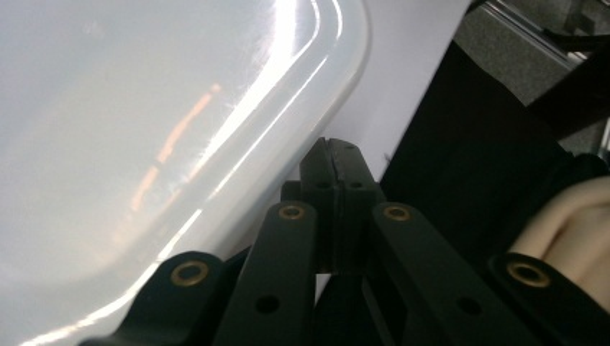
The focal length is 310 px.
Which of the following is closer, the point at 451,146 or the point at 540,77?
the point at 451,146

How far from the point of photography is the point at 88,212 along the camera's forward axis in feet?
0.372

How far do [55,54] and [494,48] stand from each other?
119.1cm

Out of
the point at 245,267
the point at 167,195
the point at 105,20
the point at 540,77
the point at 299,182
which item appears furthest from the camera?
the point at 540,77

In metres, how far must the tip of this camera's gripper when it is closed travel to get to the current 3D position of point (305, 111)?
0.042

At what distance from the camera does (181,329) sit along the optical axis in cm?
4.9

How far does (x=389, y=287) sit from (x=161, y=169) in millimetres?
99

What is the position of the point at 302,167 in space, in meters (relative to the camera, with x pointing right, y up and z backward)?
(-0.001, 0.002, -0.101)

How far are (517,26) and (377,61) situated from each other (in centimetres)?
118.9

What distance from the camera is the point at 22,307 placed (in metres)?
0.096

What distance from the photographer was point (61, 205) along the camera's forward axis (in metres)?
0.111

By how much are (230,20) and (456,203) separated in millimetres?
198

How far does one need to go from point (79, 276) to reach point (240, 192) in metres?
0.060

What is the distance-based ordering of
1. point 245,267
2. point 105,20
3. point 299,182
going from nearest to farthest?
point 245,267 → point 299,182 → point 105,20

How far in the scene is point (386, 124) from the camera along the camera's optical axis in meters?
0.162

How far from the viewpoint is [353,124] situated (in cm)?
15.7

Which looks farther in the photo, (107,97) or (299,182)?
(107,97)

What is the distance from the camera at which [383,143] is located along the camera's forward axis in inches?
6.24

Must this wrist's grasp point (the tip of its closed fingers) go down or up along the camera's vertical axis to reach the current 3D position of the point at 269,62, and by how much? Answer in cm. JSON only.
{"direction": "up", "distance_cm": 5.7}

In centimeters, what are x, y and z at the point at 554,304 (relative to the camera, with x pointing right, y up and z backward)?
(4.3, -2.3, -5.3)

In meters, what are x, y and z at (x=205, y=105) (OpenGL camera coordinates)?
(-0.045, 0.030, -0.140)

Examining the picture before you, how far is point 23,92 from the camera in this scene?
4.95 inches

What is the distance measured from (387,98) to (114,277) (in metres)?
0.146

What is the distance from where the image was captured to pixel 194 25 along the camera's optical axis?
0.150 meters

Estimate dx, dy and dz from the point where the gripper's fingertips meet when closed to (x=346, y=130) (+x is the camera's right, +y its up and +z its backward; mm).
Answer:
(10, 23, -43)

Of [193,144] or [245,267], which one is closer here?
[245,267]

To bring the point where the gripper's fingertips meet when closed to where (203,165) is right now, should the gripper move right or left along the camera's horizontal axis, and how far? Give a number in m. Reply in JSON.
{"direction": "left", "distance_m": 0.052}
